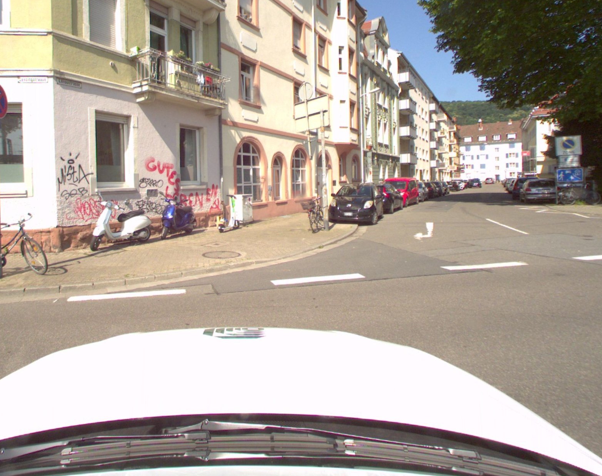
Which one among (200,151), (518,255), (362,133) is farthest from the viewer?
(362,133)

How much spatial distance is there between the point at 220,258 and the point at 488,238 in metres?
7.32

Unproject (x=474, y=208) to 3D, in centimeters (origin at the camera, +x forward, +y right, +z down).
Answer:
(2109, 852, -163)

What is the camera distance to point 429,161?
187ft

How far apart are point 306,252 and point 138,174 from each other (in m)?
5.16

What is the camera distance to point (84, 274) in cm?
623

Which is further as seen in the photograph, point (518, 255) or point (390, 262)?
point (518, 255)

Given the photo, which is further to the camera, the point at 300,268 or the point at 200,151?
the point at 200,151

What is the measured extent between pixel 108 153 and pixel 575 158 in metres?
23.1

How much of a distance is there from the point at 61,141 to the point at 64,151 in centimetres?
24

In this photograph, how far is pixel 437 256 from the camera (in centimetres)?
853

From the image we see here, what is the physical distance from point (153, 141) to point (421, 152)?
150 ft

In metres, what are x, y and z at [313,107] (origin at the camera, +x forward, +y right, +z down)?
(12.30, 0.37, -4.26)

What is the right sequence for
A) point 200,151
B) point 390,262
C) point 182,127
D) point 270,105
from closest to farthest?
1. point 390,262
2. point 182,127
3. point 200,151
4. point 270,105

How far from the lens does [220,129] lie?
1307 cm

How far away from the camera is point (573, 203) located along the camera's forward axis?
72.3 ft

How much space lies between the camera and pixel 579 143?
2208 cm

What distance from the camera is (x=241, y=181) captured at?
14.9 metres

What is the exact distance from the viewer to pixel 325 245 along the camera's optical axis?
33.0 ft

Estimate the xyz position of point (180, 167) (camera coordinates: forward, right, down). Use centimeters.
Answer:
(1137, -391, -220)

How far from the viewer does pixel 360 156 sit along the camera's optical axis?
93.2ft

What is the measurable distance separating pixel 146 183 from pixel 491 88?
92.1ft

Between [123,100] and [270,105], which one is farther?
[270,105]
